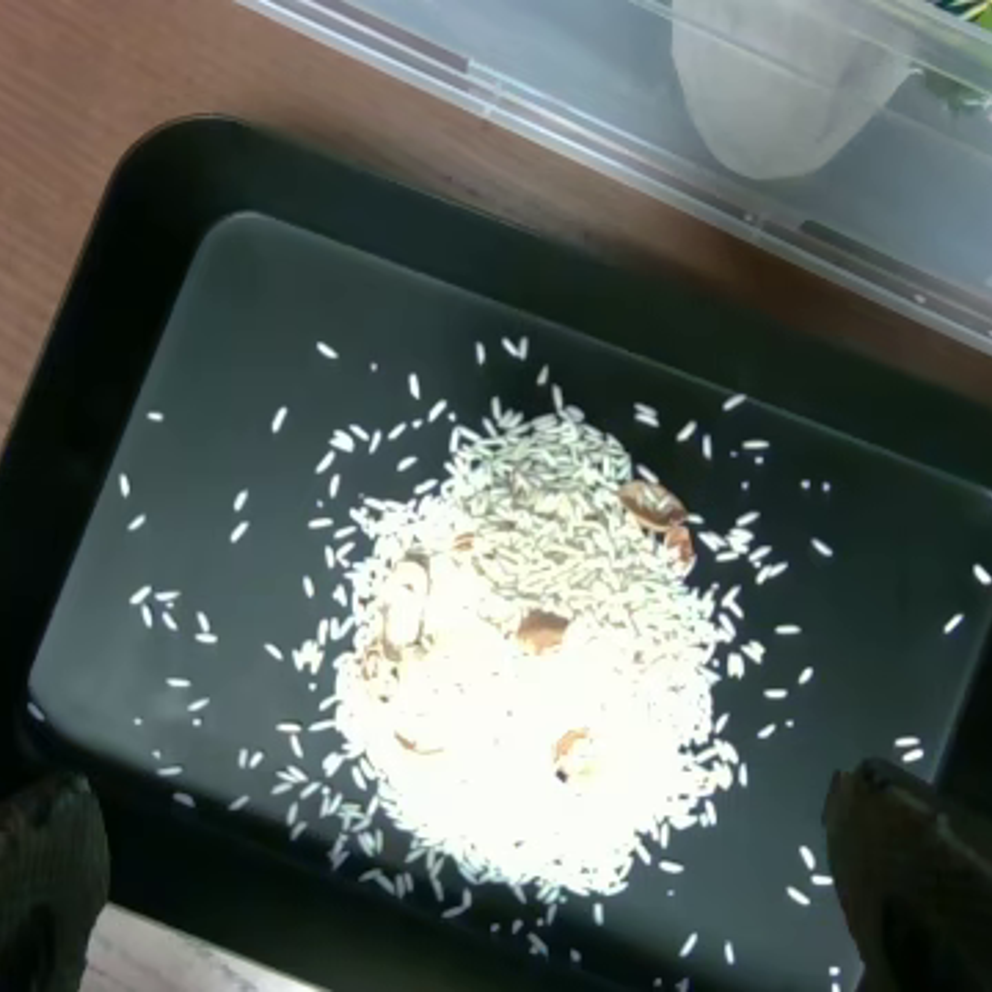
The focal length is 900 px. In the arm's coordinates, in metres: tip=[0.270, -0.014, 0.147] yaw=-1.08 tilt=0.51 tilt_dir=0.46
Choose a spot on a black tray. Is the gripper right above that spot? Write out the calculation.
Black tray: pixel (265, 252)
Where the gripper would land: (443, 653)
Error right in the picture: about -0.052 m
Error up in the picture: about 0.111 m
Picture right, in the arm's axes = (cos(yaw), sin(yaw)) = (cos(-1.08), sin(-1.08)) = (0.471, -0.882)
Picture up, in the arm's axes = (-sin(yaw), cos(yaw)) = (0.882, 0.471)
Move = error right * picture right + error up * picture up = -0.052 * (0.471, -0.882) + 0.111 * (0.882, 0.471) = (0.073, 0.098) m
Goal = tip + move = (0.270, -0.014) + (0.073, 0.098) = (0.343, 0.084) m
Distance to move = sqrt(0.073^2 + 0.098^2) = 0.122 m
Lined up (within 0.02 m)? 0.122 >= 0.02, so no
